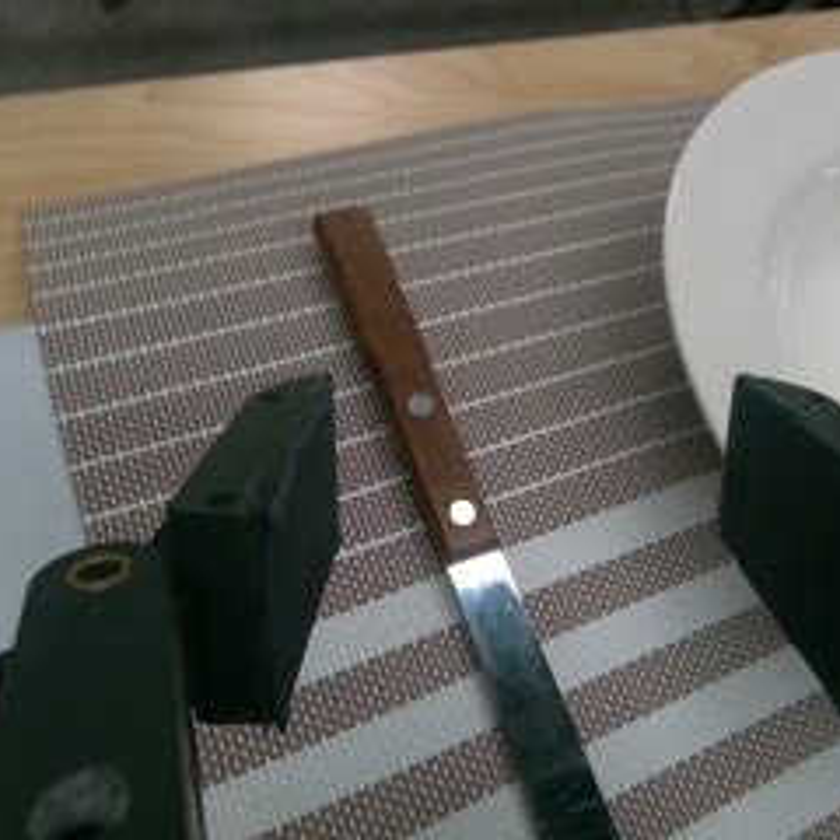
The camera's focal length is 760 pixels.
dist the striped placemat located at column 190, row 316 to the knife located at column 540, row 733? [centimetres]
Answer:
Close to 13.3 centimetres.
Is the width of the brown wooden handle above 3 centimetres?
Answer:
Nope.
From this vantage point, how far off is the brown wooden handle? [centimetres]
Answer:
The brown wooden handle sits about 20.1 centimetres away.
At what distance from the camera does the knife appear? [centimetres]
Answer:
Approximately 16.2 centimetres.
